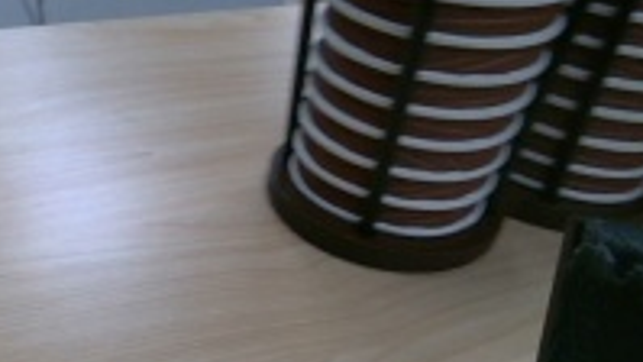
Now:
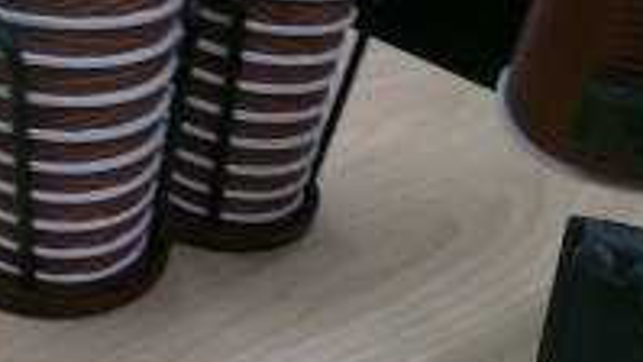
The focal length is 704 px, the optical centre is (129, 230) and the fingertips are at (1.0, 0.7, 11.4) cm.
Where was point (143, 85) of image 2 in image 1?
[535, 34]
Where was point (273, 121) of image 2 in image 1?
out of view
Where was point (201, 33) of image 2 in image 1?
out of view
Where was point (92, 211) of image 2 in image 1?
[449, 162]
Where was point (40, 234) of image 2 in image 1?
[391, 181]
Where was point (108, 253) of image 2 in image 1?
[452, 210]
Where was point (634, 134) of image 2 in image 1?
out of view
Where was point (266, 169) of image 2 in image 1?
[623, 145]
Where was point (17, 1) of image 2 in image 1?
out of view
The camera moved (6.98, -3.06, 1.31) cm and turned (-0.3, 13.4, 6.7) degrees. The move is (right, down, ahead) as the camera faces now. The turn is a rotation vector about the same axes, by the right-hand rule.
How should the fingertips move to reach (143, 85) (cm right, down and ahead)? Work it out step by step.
In image 1: (535, 34)
Lens distortion: small
Without the rotation = (535, 34) rotated by (0.3, -13.4, -6.7) degrees = (317, 16)
Shift in x = 317 - 143 = 174 px
Pixels from centre = 317 - 129 = 188 px
Depth = (focal length × move right - pixels from centre × move ahead) / shift = (704 × 6.98 - 188 × 1.31) / 174 = (4913.92 - 246.28) / 174 = 4667.64 / 174 = 26.8 cm
Right of the camera = (x - centre x) × depth / focal length = (143 - 129) × 26.8 / 704 = 0.5 cm
Down from the camera = (y - centre y) × depth / focal length = (85 - 230) × 26.8 / 704 = -5.5 cm
Offset = (right, down, depth) - fingertips = (0.5, -5.5, 26.8) - (1.0, 0.7, 11.4) = (-0.5, -6.2, 15.4) cm
Would the fingertips close on that exact spot? no
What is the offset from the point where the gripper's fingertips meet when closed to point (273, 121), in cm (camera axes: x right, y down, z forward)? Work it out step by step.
In image 1: out of view, so can't triangulate
Depth by eye ≈ 31.9 cm
Right of the camera = (x - centre x) × depth / focal length = (273 - 129) × 31.9 / 704 = 6.5 cm
Down from the camera = (y - centre y) × depth / focal length = (121 - 230) × 31.9 / 704 = -4.9 cm
Offset = (right, down, depth) - fingertips = (6.5, -4.9, 31.9) - (1.0, 0.7, 11.4) = (5.5, -5.6, 20.5) cm
Would the fingertips close on that exact spot? no
